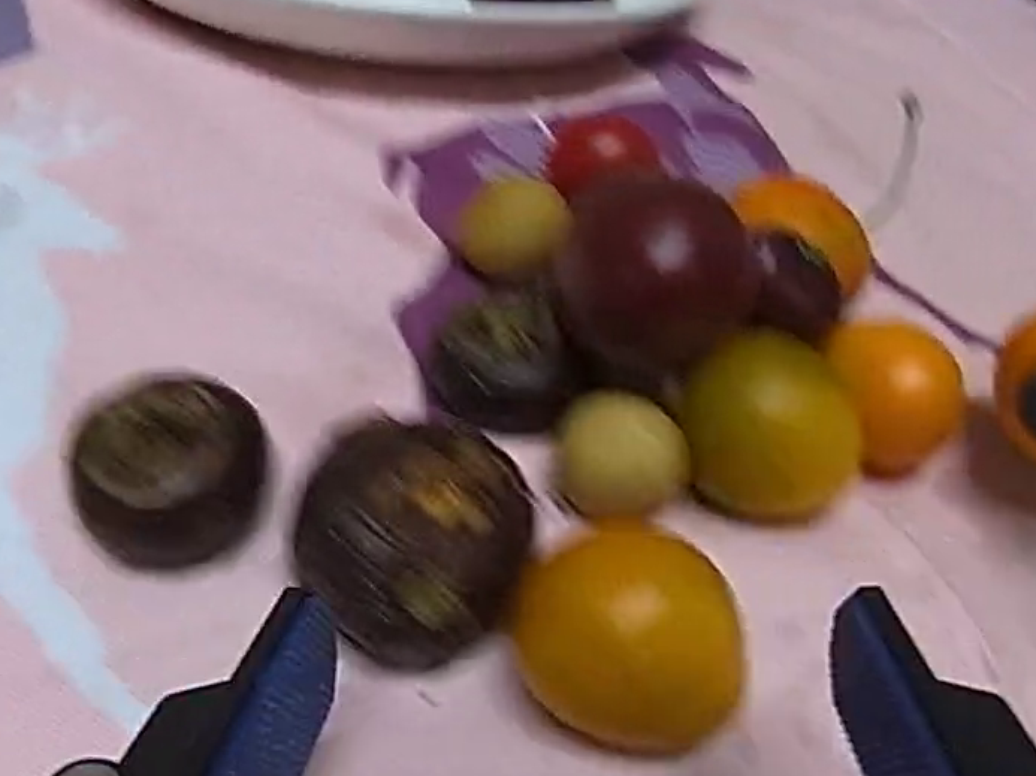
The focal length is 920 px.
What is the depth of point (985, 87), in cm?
39.1
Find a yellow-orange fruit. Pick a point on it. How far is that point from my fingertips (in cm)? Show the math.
Where the fingertips would meet: at (579, 616), depth ≈ 13.1 cm
Yellow-orange fruit: at (624, 639), depth ≈ 13.3 cm
Ahead = object depth - fingertip depth = 13.3 - 13.1 = 0.2 cm
Right of the fingertips ≈ 0.7 cm
Down from the fingertips ≈ 0.4 cm
Straight-line distance = sqrt(ahead^2 + right^2 + down^2) = sqrt(0.2^2 + 0.7^2 + 0.4^2) = 0.8 cm
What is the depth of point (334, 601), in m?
0.14
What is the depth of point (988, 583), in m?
0.19
